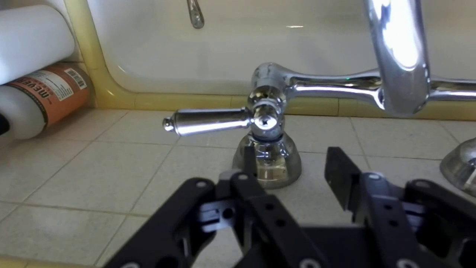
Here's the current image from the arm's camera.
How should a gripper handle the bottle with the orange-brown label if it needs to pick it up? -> Grip gently around its body
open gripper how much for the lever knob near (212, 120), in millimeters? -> 16 mm
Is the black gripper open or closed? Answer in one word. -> Open
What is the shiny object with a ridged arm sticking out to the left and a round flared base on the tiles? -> It is a chrome lever handle for a faucet.
